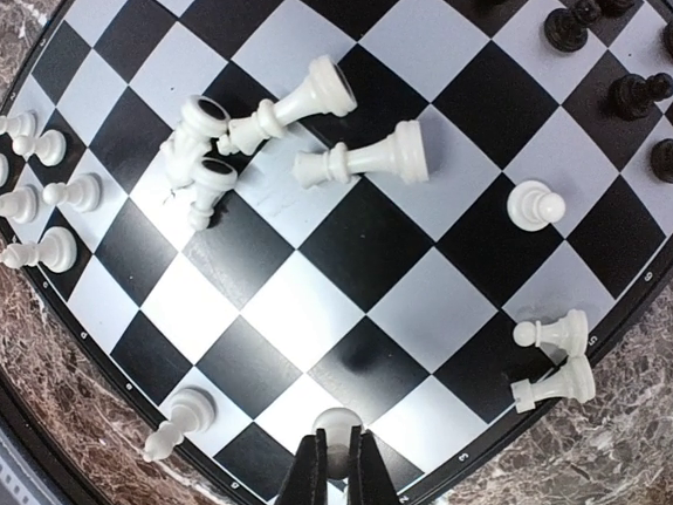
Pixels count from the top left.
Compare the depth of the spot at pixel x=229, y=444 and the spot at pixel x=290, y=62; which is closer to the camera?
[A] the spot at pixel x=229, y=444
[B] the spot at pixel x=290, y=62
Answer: B
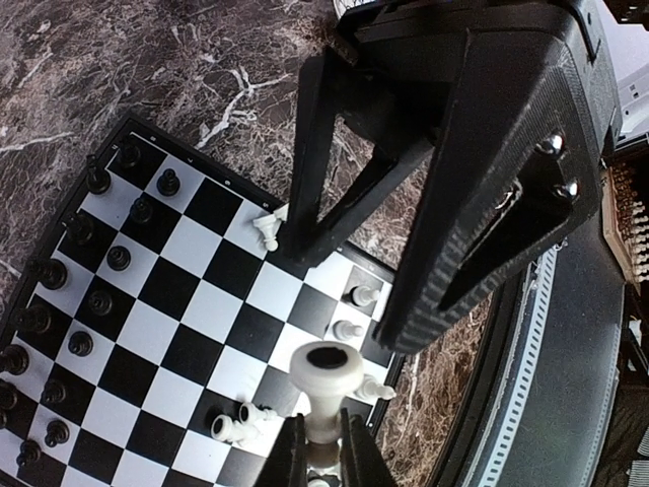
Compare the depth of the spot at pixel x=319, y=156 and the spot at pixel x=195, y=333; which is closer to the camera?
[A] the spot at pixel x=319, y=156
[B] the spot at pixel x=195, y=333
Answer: A
